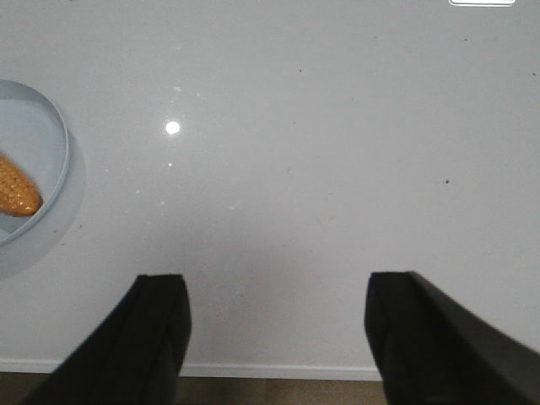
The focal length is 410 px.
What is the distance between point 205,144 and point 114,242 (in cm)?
12.6

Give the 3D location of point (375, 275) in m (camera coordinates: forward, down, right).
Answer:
(0.108, 0.021, 0.028)

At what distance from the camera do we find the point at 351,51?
17.83 inches

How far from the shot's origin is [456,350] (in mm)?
79

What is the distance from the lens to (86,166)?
16.04 inches

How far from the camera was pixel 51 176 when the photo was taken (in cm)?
40.4

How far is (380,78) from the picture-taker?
0.439 m

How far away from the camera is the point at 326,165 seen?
0.403m

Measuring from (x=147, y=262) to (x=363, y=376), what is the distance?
20.6cm

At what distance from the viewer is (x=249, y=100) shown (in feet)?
1.415

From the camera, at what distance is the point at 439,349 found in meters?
0.083

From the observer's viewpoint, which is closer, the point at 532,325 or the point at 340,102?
the point at 532,325

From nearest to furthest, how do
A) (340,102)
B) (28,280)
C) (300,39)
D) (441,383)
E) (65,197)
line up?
(441,383) → (28,280) → (65,197) → (340,102) → (300,39)

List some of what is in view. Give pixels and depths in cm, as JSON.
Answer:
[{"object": "corn", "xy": [17, 193], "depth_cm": 37.2}, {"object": "plate", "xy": [60, 143], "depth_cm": 41.7}]

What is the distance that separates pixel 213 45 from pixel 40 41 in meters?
0.192

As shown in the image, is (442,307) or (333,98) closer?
(442,307)

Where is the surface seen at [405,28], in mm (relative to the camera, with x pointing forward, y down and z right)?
(463, -182, 153)

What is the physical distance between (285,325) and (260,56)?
0.279 meters
